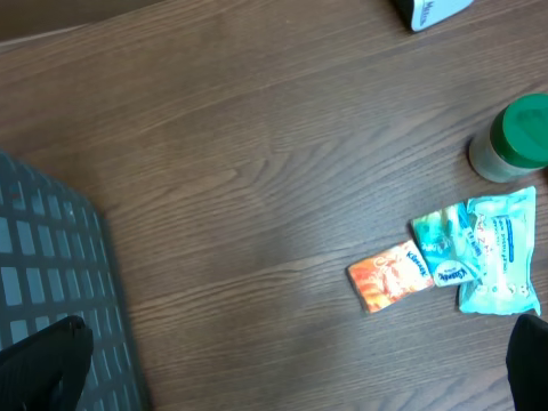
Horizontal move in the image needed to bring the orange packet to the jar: right.
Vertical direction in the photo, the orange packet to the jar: up.
